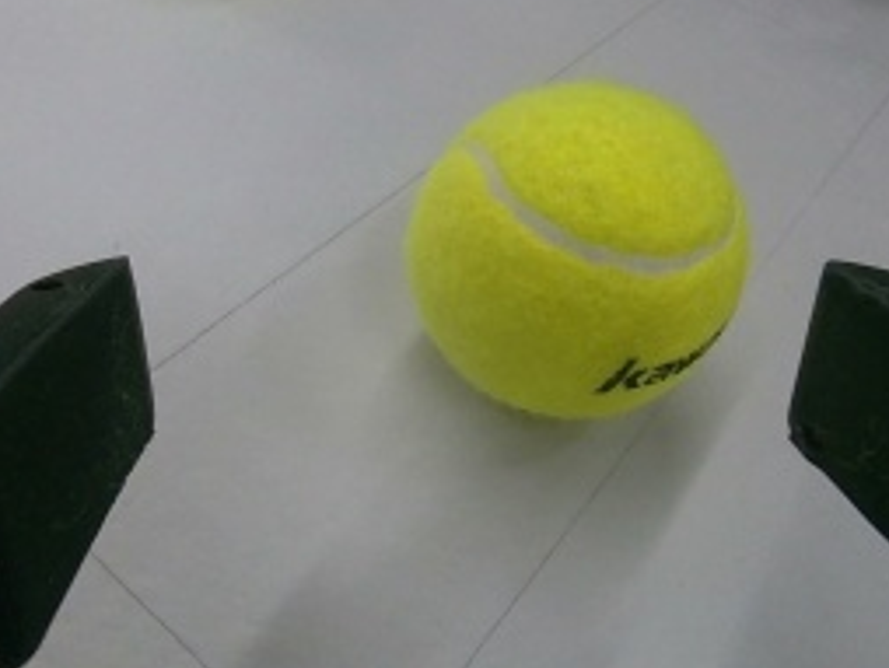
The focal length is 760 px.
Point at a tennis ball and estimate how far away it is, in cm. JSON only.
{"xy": [575, 229], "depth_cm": 12.5}
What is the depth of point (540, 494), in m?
0.158
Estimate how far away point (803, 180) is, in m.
0.236
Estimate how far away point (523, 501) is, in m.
0.157
